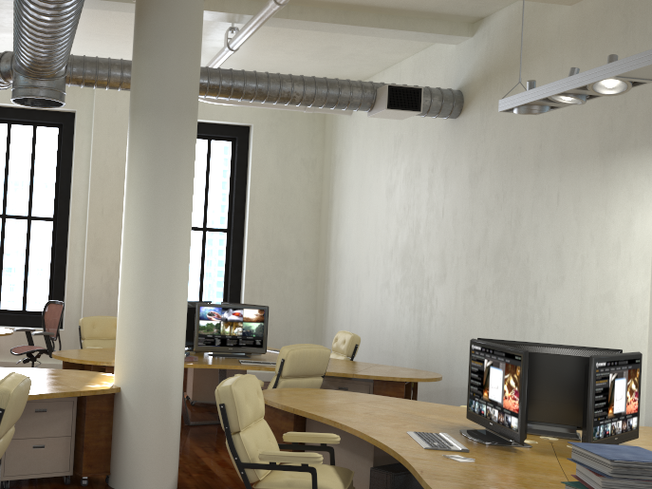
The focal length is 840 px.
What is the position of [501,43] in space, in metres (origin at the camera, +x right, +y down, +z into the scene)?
(1.70, -2.02, 9.10)

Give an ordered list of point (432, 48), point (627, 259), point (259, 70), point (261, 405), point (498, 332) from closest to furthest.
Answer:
point (261, 405) < point (627, 259) < point (498, 332) < point (432, 48) < point (259, 70)

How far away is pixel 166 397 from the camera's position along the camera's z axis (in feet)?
19.6

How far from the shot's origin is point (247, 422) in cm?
469

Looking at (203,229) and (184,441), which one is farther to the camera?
(203,229)

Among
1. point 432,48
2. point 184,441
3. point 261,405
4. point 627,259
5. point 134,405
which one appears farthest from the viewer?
point 432,48

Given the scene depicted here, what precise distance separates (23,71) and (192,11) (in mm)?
2098

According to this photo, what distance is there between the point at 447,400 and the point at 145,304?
4.63m

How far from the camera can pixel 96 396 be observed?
19.5 ft

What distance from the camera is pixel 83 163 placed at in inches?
480

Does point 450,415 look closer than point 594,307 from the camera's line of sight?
Yes

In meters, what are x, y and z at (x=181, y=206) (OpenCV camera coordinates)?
(-1.04, -0.28, 6.07)

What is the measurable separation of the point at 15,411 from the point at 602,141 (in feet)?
18.0

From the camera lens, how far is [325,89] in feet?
30.0

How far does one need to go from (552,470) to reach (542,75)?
4845 millimetres

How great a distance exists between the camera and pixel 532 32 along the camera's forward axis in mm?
8622

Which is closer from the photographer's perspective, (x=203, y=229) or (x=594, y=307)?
(x=594, y=307)

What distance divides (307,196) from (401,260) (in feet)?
9.95

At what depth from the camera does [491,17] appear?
932cm

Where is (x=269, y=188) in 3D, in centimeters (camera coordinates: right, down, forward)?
(-88, -87, 1322)

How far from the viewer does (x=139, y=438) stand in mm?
5899

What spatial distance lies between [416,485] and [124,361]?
2.14 m

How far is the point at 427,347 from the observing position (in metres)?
10.1
